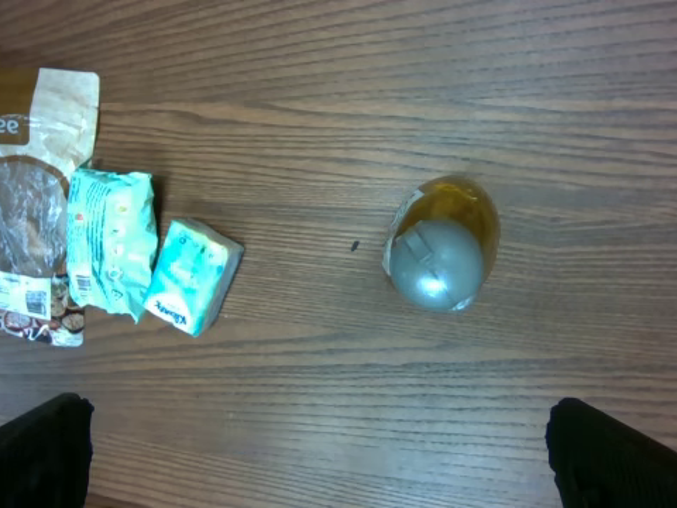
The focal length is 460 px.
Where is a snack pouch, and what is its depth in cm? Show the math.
Position in the image: (113, 239)
Endpoints: (112, 174), (112, 312)
Size in pixels = 312 - 174 = 138 px
True size ≈ 10.9 cm
Distance = focal length × true size / size in pixels = 460 × 10.9 / 138 = 36.3 cm
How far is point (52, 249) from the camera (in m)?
0.365
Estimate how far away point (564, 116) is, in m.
0.281
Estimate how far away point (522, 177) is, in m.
0.292
